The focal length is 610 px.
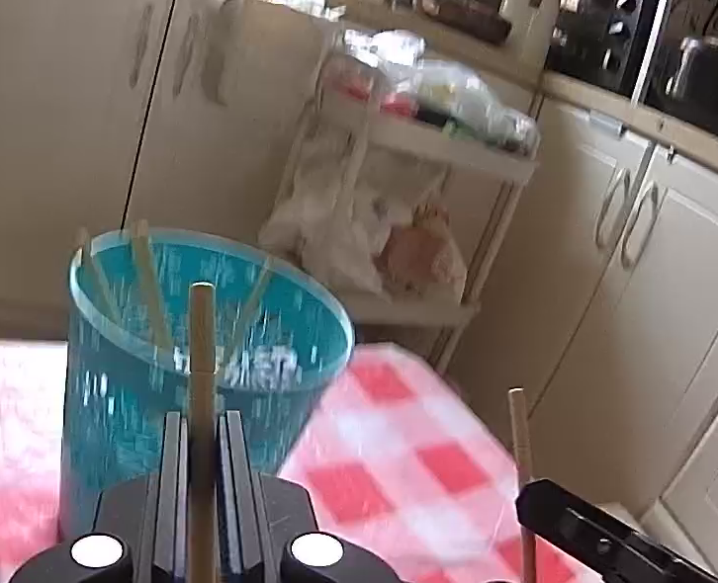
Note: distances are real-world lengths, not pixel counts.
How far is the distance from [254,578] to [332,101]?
0.879 m

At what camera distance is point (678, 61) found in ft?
3.513

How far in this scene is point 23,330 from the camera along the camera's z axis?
41.70 inches

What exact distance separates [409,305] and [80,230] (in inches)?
23.59

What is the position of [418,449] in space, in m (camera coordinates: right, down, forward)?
(0.054, 0.131, 0.503)

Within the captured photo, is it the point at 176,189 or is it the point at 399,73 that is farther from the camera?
the point at 176,189

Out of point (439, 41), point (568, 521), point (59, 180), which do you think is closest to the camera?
point (568, 521)

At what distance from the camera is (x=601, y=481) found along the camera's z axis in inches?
37.28

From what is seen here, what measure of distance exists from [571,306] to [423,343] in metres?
0.293

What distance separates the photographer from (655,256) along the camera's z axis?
0.921m

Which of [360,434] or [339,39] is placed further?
[339,39]

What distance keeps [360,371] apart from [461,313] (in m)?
0.548

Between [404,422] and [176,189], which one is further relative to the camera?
[176,189]

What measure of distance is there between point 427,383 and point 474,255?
0.606m

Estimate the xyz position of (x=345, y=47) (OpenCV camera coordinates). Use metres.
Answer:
(-0.006, -0.363, 0.870)

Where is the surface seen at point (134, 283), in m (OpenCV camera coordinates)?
(-0.112, -0.004, 0.292)

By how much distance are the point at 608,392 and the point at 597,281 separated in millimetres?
192

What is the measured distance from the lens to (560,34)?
4.498 ft

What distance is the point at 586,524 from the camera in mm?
190

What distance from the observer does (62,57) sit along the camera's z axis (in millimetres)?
862

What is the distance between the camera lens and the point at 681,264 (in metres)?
0.870

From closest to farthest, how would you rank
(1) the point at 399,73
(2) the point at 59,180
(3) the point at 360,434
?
(3) the point at 360,434, (1) the point at 399,73, (2) the point at 59,180

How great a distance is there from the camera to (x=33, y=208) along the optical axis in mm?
962
